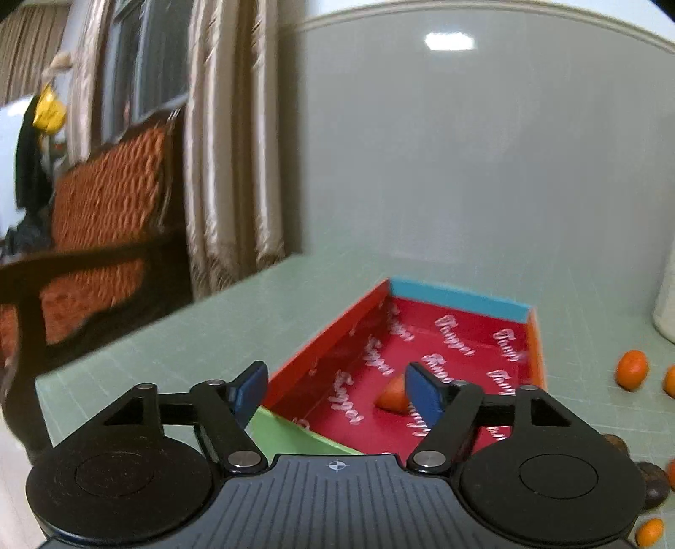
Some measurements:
Operator: What's the depth of the point at (521,320) in this frame? (in cm) Leave out the unit.
Robot: 28.3
Operator: What's the straight distance from the point at (427,134) over to the point at (521,320)? (in cm) Leave out the unit.
Robot: 36.9
Operator: Q: distance between the point at (230,169) and the point at (218,142)? (in cm) Leave out the unit.
Robot: 6.1
Operator: So how far away from us is the point at (403,321) in this picture? (in cm) Leave out the unit.
Robot: 35.4
